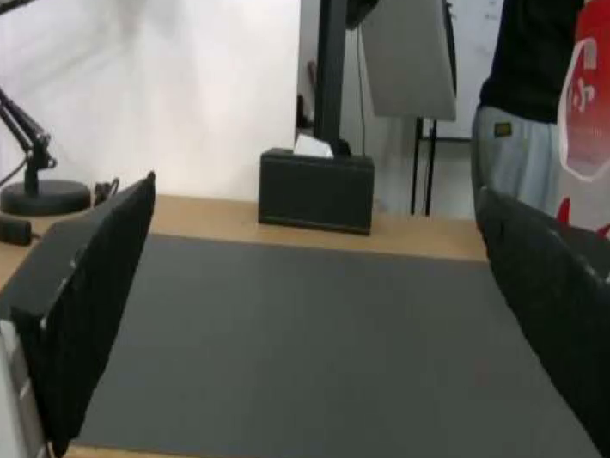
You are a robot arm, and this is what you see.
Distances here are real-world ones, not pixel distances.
how far away is the point at [169, 176] from the point at [500, 246]
Tell me briefly. -> Close to 86.2 cm.
Camera-to-point at [426, 262] range? Tell me briefly. -> 60.6 cm or so.
Say the depth of the point at [384, 350]. Tell me briefly. -> I'd say 39.5 cm.
I want to know how far the point at [170, 44] is from the camera. Tell me briefly. -> Depth: 86.1 cm.
Does the gap between the lens and the point at [500, 246] exceed 28 cm? Yes or no? -> no
I want to know how far the point at [169, 176] is from the camera. Tell me briefly. -> The camera is 90.2 cm from the point at [169, 176].
